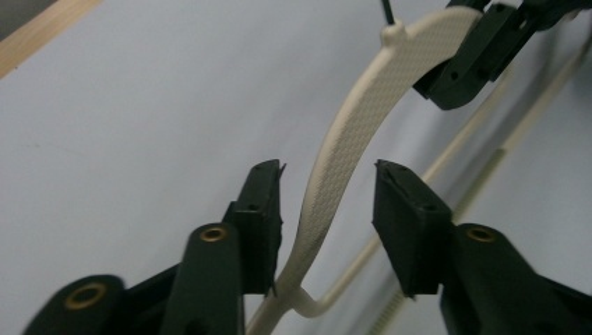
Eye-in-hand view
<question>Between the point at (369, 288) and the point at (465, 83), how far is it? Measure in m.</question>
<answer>0.12</answer>
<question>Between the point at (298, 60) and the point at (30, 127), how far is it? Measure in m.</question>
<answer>0.23</answer>
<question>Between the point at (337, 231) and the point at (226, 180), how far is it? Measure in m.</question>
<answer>0.08</answer>
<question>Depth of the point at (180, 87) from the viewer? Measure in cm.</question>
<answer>25</answer>
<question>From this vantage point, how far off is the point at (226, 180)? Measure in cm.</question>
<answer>21</answer>
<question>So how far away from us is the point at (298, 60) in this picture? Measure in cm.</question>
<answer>26</answer>
